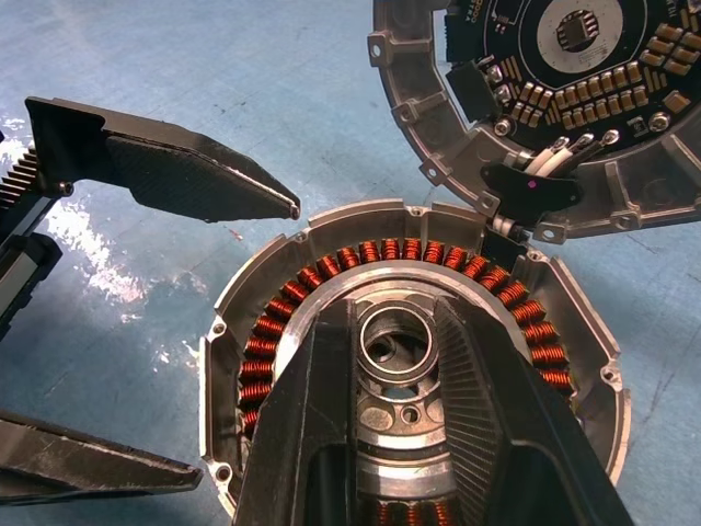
Tell me whether point column 502, row 149 is closer to the camera than point column 187, row 352. yes
please estimate depth for point column 116, row 66 approx. 0.264 m
What's the spatial distance between point column 467, row 263 and point column 502, row 149? approx. 0.031 m
Point column 467, row 263 vs point column 35, row 66: is the first one farther from the camera? no
How far does point column 524, row 331 lie from the point of view of this shot? approx. 0.103 m
How far back from the lens is point column 669, row 203? approx. 0.092 m
